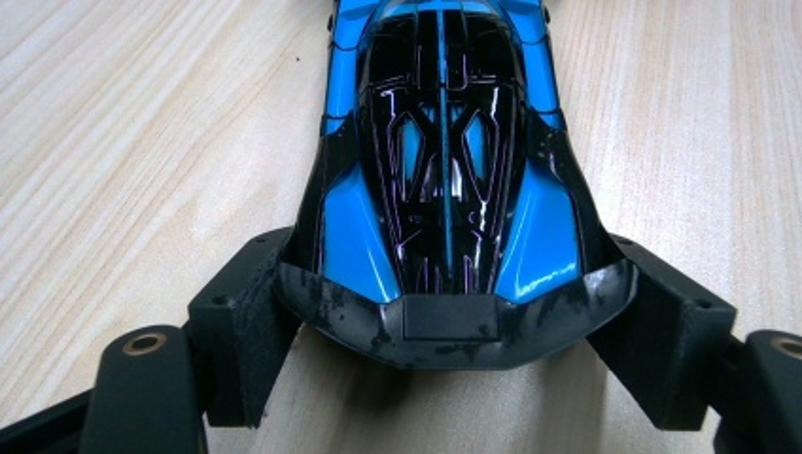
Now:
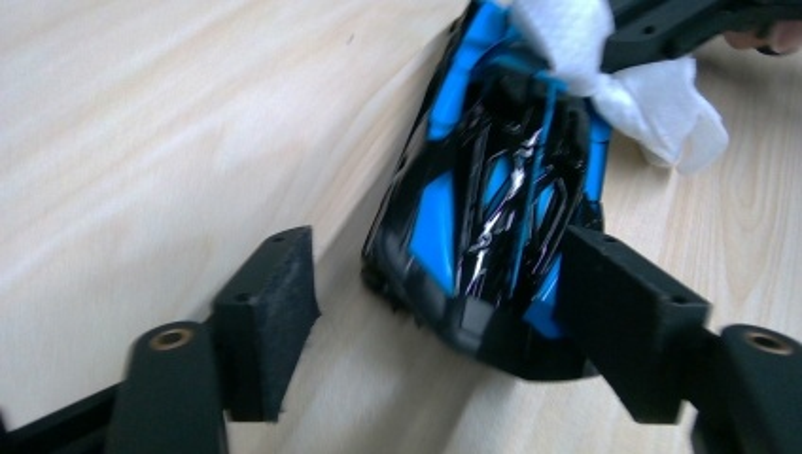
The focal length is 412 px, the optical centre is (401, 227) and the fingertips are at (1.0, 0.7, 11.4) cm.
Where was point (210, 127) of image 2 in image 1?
[182, 204]
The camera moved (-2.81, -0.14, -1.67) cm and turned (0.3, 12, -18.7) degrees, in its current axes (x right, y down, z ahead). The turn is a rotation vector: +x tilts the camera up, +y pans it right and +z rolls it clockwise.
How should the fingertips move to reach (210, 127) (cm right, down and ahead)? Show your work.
Same point in image 1: (182, 204)
Lens distortion: small
Without the rotation = (182, 204) rotated by (-0.3, -12, 18.7) degrees = (80, 108)
Disparity in x = 80 - 210 = -130 px
Pixels from centre = 80 - 401 = -321 px
Depth = (focal length * move right - pixels from centre * move ahead) / disparity = (412 * (-2.81) - (-321) * (-1.67)) / (-130) = (-1157.72 - 536.07) / (-130) = -1693.79 / (-130) = 13.0 cm
Right of the camera = (x - centre x) * depth / focal length = (210 - 401) * 13.0 / 412 = -6.0 cm
Down from the camera = (y - centre y) * depth / focal length = (127 - 227) * 13.0 / 412 = -3.2 cm
Offset = (right, down, depth) - fingertips = (-6.0, -3.2, 13.0) - (1.0, 0.7, 11.4) = (-7.0, -3.9, 1.6) cm
Would the fingertips close on that exact spot? no
